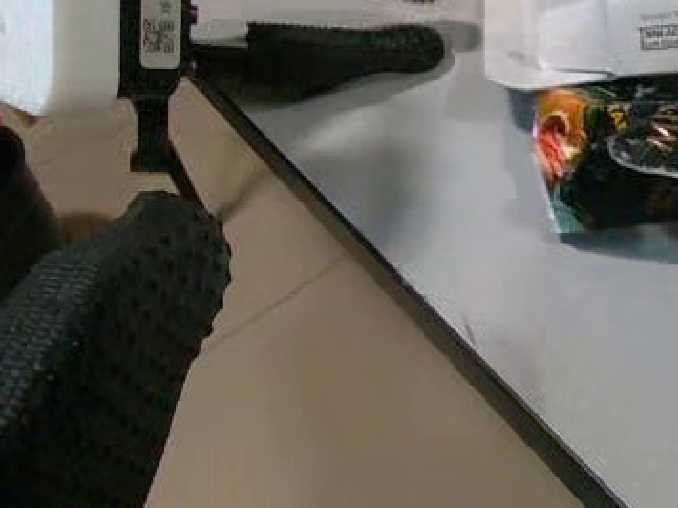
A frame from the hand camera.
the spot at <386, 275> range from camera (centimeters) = 19.3
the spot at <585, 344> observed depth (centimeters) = 15.8
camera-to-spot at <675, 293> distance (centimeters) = 16.0
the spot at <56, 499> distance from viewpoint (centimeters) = 6.7
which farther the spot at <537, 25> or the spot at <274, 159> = spot at <274, 159>
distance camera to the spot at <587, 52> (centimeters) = 18.8
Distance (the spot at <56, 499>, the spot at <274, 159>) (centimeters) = 16.8
